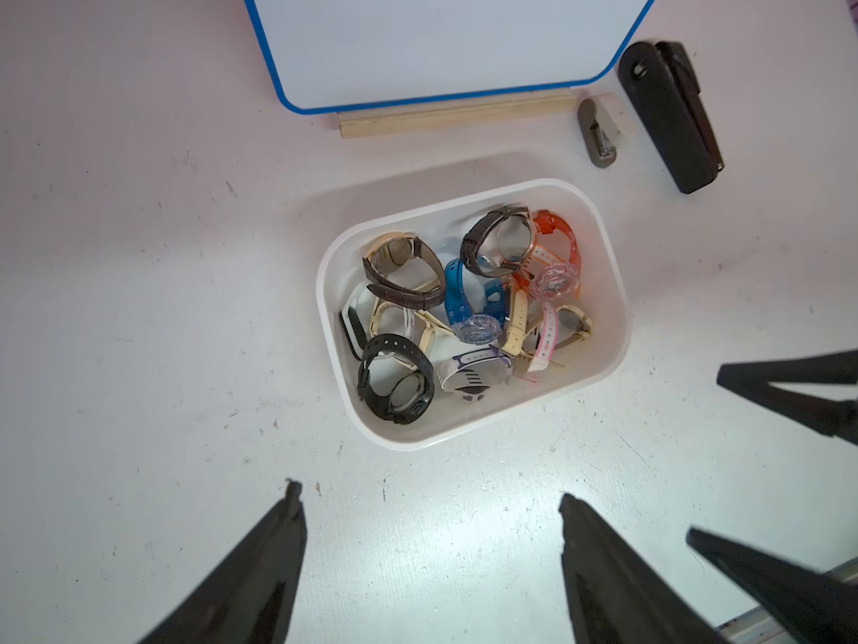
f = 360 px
Prompt: Which ways, and how much each, should the gripper shift so its fingertips land on the whiteboard @ (442, 44)? I need it in metres.
Response: Right: 0.010 m; up: 0.136 m; forward: 0.264 m.

Prompt: Give the along-axis distance from the fingertip plane to the storage box @ (436, 437). I need it in metres.
Response: ~0.137 m.

Prompt: Could you work out how far sideways the hand has to go to line up with the storage box @ (436, 437)? I need it in metres.
Response: Right: 0.006 m.

